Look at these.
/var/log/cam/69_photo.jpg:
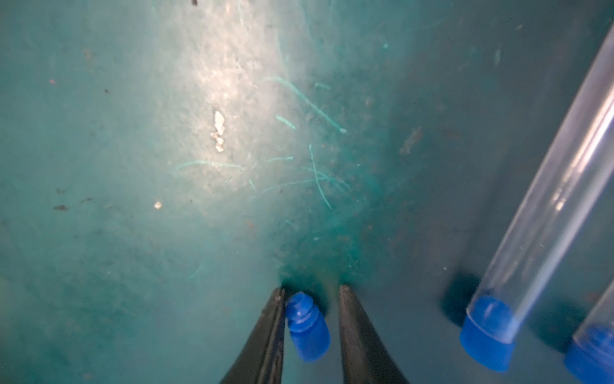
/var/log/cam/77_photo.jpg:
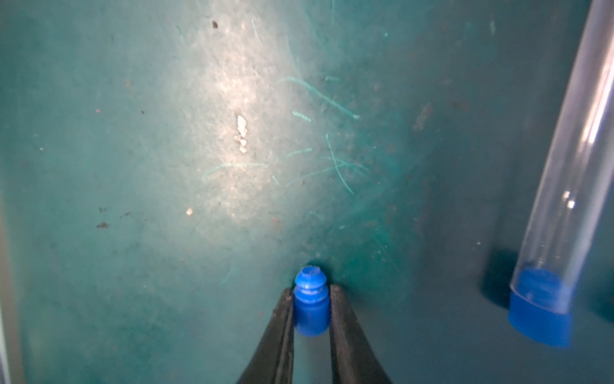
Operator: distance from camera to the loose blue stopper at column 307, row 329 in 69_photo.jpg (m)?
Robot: 0.089
